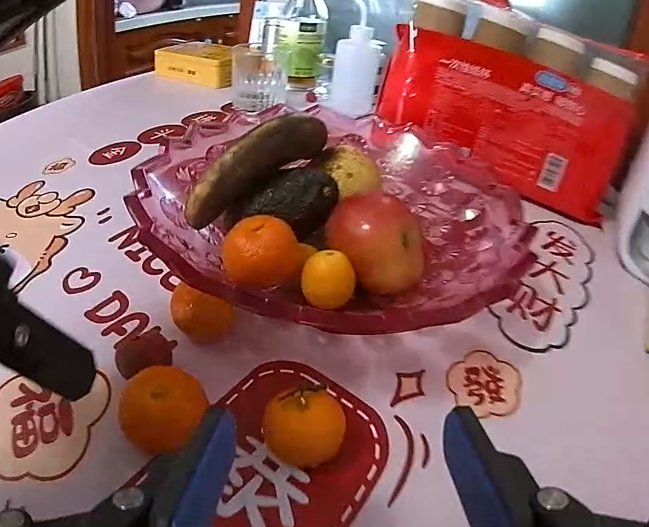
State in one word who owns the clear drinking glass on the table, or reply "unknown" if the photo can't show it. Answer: Unknown
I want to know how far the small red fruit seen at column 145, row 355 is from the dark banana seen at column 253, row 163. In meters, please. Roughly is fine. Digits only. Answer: 0.13
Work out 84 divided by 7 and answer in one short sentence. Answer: 84 divided by 7 is 12.
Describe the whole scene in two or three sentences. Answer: A table with a pale cover printed with red Chinese characters and cartoon designs holds a translucent pink bowl of fruit, with more fruit lying in front of it. Behind the bowl are a red package, a yellow box, a drinking glass and some bottles. Dark gripper parts with blue pads reach in from the bottom of the view.
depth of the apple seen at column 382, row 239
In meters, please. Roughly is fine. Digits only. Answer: 0.25
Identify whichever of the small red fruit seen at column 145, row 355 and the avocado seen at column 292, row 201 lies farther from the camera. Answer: avocado
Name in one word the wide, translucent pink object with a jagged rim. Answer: Bowl
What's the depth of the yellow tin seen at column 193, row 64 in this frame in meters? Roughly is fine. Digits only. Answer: 0.64
